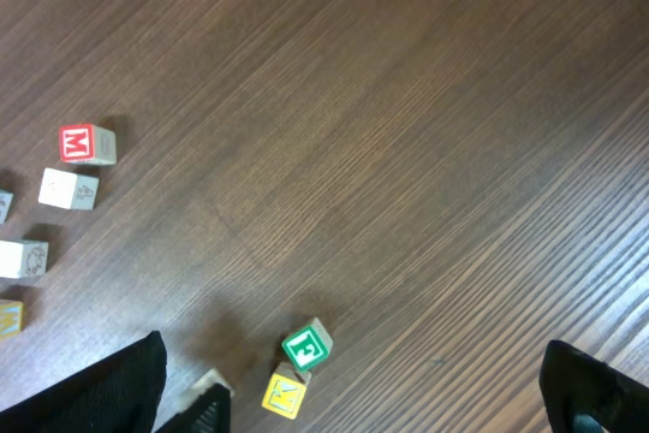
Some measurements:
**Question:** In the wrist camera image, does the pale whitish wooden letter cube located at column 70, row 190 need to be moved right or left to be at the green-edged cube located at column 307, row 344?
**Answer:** right

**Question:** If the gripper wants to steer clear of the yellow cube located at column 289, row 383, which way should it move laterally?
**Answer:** right

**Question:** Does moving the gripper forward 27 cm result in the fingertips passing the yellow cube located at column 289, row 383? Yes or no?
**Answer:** yes

